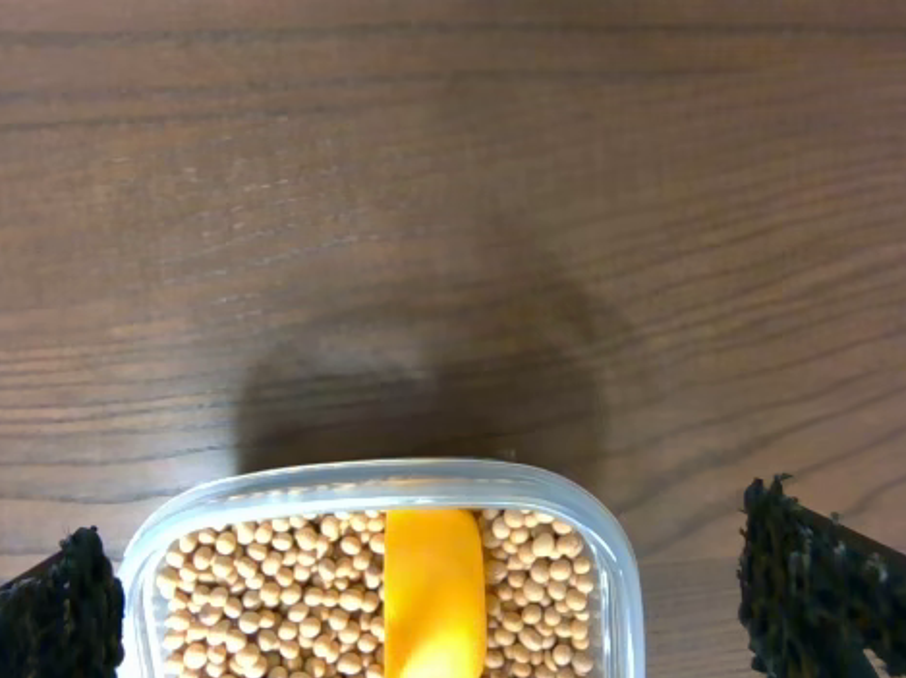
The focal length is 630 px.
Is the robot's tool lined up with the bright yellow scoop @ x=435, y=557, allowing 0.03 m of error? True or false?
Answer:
False.
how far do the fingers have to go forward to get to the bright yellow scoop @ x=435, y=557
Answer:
That'd be 0.073 m.
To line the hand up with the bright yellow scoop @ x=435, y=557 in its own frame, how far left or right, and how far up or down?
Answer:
You'd move 0.009 m right and 0.065 m down.
